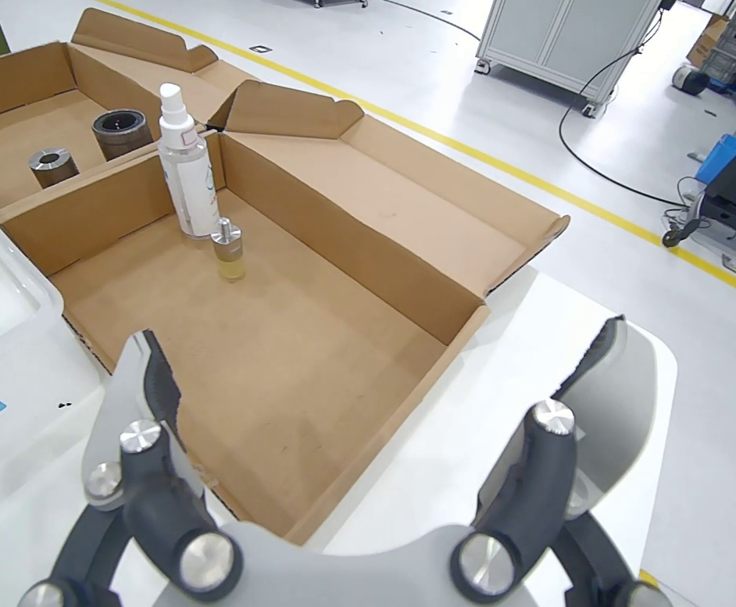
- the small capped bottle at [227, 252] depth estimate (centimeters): 32.8
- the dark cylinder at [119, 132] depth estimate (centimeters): 35.3
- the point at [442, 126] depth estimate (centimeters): 200.6
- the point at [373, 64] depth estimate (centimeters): 244.9
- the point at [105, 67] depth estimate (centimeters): 45.1
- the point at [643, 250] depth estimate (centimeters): 157.7
